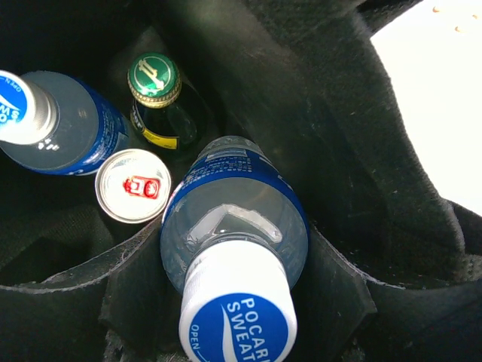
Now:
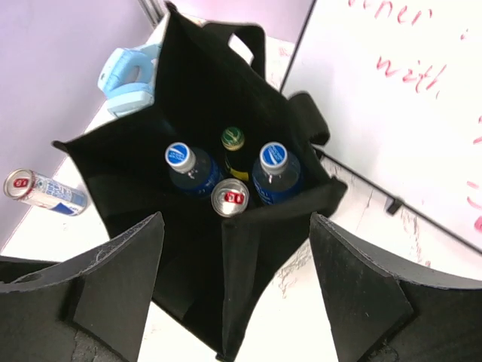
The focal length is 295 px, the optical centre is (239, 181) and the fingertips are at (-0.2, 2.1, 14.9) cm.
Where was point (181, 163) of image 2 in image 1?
[15, 125]
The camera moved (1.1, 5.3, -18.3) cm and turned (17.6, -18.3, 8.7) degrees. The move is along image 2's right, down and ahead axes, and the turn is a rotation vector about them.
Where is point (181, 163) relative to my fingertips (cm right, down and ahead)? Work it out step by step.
Same point in image 1: (15, 125)
Lens distortion: small
With the camera's turn undone = (15, 125) rotated by (-17.6, 18.3, -8.7) degrees = (139, 241)
Parallax in y = 241 − 163 = 78 px
Pixels from centre = 241 − 181 = 60 px
Depth = (focal length × move down − pixels from centre × move ahead) / parallax = (295 × 5.3 − 60 × (-18.3)) / 78 = (1563.5 − (-1098)) / 78 = 2661.5 / 78 = 34.1 cm
Right of the camera = (x − centre x) × depth / focal length = (181 − 239) × 34.1 / 295 = -6.7 cm
Down from the camera = (y − centre y) × depth / focal length = (163 − 181) × 34.1 / 295 = -2.1 cm
From the fingertips = (right, down, depth) − fingertips = (-6.7, -2.1, 34.1) − (-0.2, 2.1, 14.9) = (-6.5, -4.2, 19.2) cm
Would closing now pinch that exact spot? no
